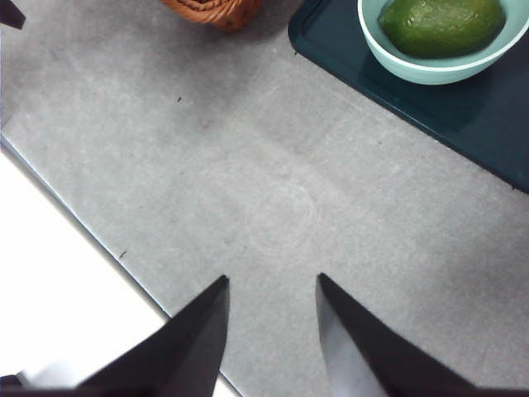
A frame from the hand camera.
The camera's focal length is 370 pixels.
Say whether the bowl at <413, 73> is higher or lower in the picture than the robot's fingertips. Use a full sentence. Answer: In the picture, the bowl at <413, 73> appears higher than the robot's fingertips.
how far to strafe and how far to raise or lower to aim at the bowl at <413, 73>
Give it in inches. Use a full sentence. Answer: Pointing the fingers straight at the bowl at <413, 73> calls for a shift of 4.0 inches to the right and 2.3 inches up.
